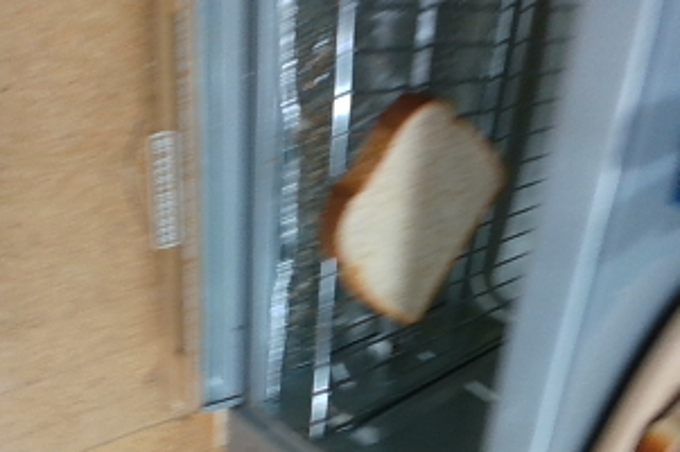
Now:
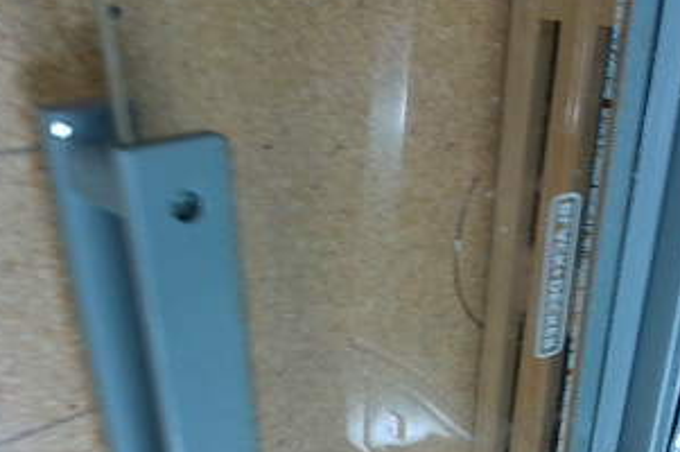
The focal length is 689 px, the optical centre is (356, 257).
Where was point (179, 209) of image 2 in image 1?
out of view
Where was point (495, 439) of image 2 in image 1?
[176, 323]
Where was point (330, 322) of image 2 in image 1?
[12, 221]
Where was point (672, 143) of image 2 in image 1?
[239, 103]
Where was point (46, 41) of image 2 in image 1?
out of view
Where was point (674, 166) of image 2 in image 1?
[243, 118]
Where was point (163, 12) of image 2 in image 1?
out of view
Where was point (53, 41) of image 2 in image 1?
out of view
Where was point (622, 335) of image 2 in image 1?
[224, 235]
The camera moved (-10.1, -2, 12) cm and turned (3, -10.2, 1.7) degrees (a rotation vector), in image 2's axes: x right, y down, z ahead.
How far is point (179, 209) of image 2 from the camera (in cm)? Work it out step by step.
Match in image 1: out of view, so can't triangulate
Depth ≈ 14.4 cm
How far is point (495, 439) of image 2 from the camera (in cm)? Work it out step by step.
Match in image 1: (176, 323)
Lens distortion: small
With the camera's turn undone = (176, 323) rotated by (-3, 10.2, -1.7) degrees = (304, 361)
Parallax in x = 304 - 495 = -191 px
Pixels from centre = 304 - 356 = -52 px
Depth = (focal length * move right - pixels from centre * move ahead) / parallax = (689 * (-10.1) - (-52) * 12) / (-191) = (-6958.9 - (-624)) / (-191) = -6334.9 / (-191) = 33.2 cm
